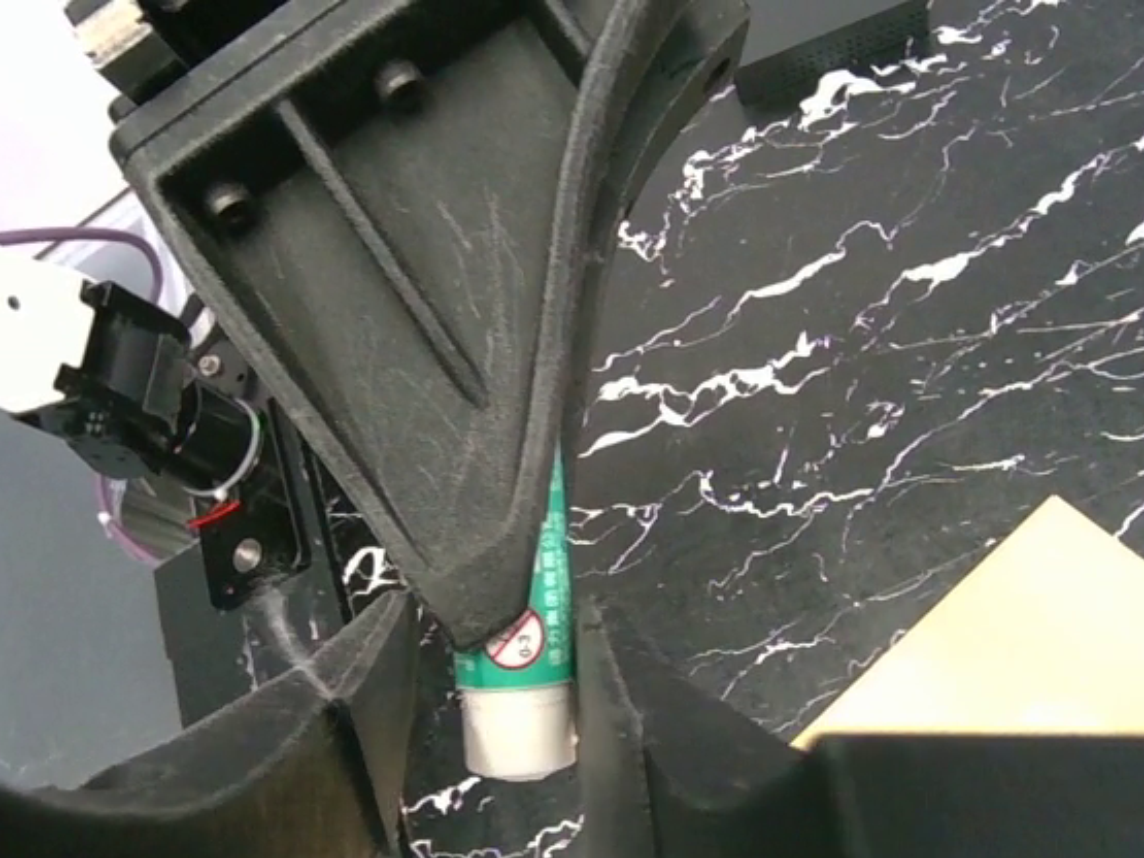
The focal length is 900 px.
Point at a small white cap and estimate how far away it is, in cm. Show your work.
Position in the image: (520, 743)
Opposite edges: (516, 688), (521, 781)
Apparent size = √((521 − 516)² + (781 − 688)²) = 93 px
True size ≈ 1.5 cm
Distance from the camera = focal length × true size / apparent size = 900 × 1.5 / 93 = 14.5 cm
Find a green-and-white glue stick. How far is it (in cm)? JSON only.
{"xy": [514, 675], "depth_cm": 13.3}
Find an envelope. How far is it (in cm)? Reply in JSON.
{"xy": [1066, 644], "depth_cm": 34.2}
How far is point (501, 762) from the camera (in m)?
0.14
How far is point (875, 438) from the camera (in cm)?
40.2
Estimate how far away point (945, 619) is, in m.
0.36
